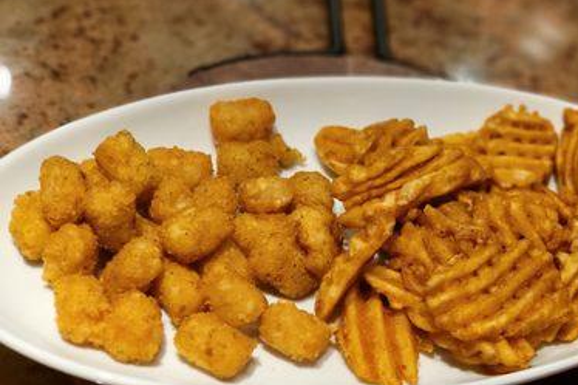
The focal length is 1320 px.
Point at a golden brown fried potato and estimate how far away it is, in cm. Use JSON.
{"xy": [377, 342], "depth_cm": 50.5}
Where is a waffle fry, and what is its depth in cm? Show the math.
Location: (404, 181)
Opposite edges: (336, 197), (475, 161)
Size in the image = √((475 − 336)² + (197 − 161)²) = 144 px
True size ≈ 5.9 cm
Depth = focal length × true size / size in the image = 1320 × 5.9 / 144 = 54.1 cm
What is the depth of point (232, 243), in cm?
53.3
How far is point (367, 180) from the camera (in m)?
0.54
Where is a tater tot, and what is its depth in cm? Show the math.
Location: (214, 345)
Opposite edges: (178, 328), (248, 362)
Size in the image = √((248 − 178)² + (362 − 328)²) = 78 px
True size ≈ 2.9 cm
Depth = focal length × true size / size in the image = 1320 × 2.9 / 78 = 49.1 cm
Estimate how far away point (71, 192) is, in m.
0.51
